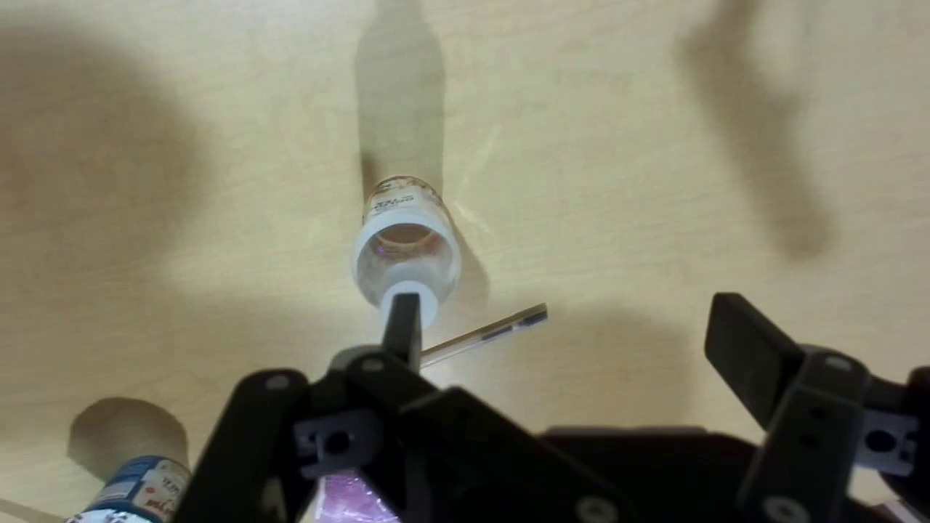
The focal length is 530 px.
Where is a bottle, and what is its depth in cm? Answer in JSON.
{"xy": [405, 255], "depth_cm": 29.7}
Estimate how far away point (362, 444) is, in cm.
11.6
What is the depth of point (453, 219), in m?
0.475
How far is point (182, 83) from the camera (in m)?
0.409
